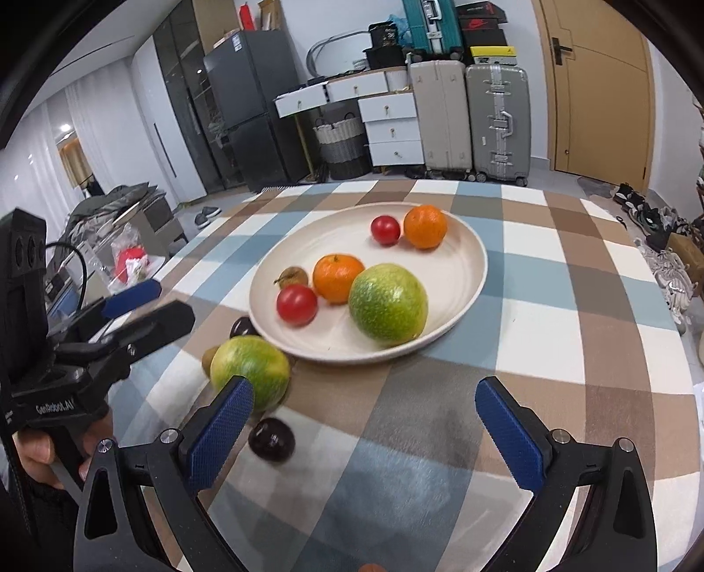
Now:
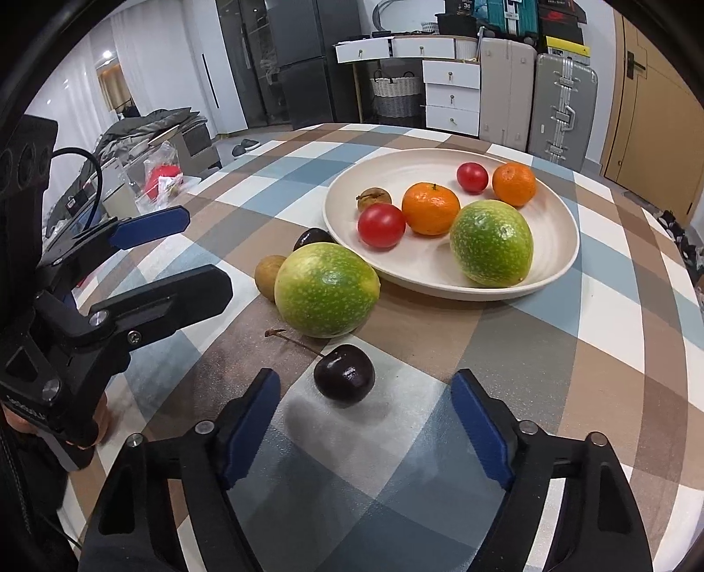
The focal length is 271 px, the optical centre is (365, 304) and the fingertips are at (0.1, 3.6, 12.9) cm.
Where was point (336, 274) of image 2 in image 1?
[246, 365]
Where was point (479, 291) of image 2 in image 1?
[377, 354]
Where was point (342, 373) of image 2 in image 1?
[268, 440]
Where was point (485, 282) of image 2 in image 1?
[384, 343]
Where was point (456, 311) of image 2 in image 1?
[367, 370]
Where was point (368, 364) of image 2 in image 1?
[288, 431]
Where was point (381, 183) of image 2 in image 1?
[303, 255]
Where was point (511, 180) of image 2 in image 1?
[418, 225]
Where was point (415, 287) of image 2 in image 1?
[318, 361]
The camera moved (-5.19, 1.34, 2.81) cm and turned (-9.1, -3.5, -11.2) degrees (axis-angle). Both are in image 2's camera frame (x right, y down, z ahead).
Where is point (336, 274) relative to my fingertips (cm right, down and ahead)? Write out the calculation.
In image 1: (246, 365)
Lens distortion: too large to triangulate
Depth ≈ 12.9 cm
Right of the camera = (x − centre x) × depth ÷ focal length = (336 − 365) × 12.9 ÷ 271 = -1.4 cm
Down from the camera = (y − centre y) × depth ÷ focal length = (274 − 304) × 12.9 ÷ 271 = -1.4 cm
Offset = (right, down, depth) − fingertips = (-1.4, -1.4, 12.9) − (0.1, 3.6, 12.9) = (-1.5, -5.0, 0.0) cm
Between the fingers? no
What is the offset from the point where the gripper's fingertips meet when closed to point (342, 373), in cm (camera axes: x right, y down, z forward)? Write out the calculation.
In image 1: (268, 440)
Lens distortion: too large to triangulate
Depth ≈ 12.4 cm
Right of the camera = (x − centre x) × depth ÷ focal length = (342 − 365) × 12.4 ÷ 271 = -1.1 cm
Down from the camera = (y − centre y) × depth ÷ focal length = (373 − 304) × 12.4 ÷ 271 = 3.2 cm
Offset = (right, down, depth) − fingertips = (-1.1, 3.2, 12.4) − (0.1, 3.6, 12.9) = (-1.2, -0.4, -0.5) cm
Between the fingers? yes
